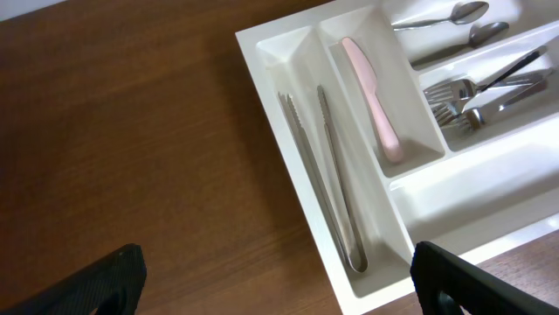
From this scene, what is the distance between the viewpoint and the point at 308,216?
11.78 inches

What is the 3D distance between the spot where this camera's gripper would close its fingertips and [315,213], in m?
0.21

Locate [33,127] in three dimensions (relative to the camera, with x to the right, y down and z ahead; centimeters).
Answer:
(-31.1, -3.9, 35.4)

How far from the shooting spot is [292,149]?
309 mm

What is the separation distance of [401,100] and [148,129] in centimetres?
31.8

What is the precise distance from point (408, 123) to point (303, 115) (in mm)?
130

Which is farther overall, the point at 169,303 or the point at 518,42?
the point at 518,42

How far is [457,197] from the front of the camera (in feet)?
1.17

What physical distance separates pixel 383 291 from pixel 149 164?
1.001 ft

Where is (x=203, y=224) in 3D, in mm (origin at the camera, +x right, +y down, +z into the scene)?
(-93, 80, 343)

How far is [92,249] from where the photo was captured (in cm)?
33.4

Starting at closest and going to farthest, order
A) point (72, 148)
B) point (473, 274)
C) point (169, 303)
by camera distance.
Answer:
point (473, 274), point (169, 303), point (72, 148)

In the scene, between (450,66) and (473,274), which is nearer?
(473,274)

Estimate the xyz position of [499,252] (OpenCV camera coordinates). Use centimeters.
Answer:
(23.5, 10.1, 30.1)

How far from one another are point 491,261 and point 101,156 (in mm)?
501

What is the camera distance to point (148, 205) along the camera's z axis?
13.56 inches

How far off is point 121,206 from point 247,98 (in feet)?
0.67

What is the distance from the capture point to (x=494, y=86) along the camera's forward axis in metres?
0.38

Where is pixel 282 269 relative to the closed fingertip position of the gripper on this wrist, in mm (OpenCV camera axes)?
(4, 99, 243)

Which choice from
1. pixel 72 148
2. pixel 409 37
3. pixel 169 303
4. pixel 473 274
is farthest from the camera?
pixel 409 37

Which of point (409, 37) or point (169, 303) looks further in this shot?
point (409, 37)

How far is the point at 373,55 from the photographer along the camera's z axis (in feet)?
1.20

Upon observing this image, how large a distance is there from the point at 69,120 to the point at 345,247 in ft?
1.24

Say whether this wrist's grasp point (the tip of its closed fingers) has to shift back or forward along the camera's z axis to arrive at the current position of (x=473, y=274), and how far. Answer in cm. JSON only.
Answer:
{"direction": "back", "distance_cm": 2.6}

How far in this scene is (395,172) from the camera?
32.7 centimetres

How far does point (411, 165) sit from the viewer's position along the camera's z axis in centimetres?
32.6

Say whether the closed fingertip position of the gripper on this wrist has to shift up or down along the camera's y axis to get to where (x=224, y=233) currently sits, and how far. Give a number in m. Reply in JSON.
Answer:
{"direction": "down", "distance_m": 0.057}
